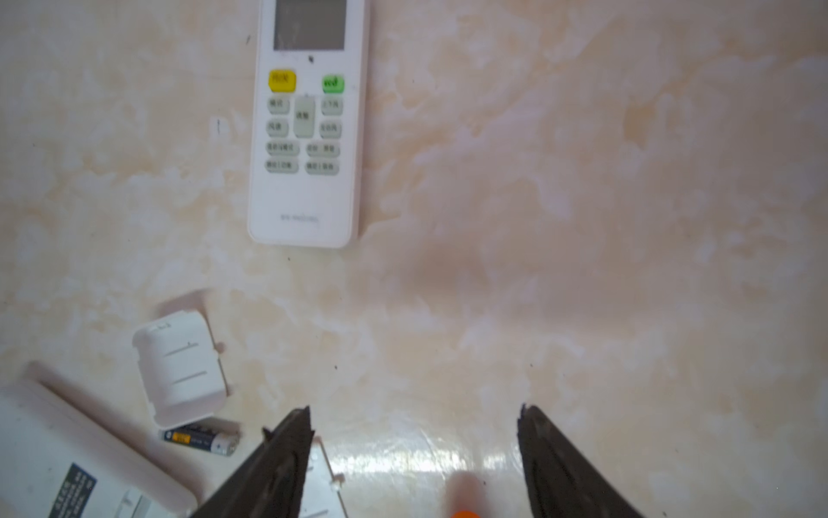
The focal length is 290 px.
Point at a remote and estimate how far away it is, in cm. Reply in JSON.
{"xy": [312, 61], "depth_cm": 14.3}
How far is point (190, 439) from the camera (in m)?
0.157
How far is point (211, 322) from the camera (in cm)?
16.6
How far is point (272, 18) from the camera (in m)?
0.145
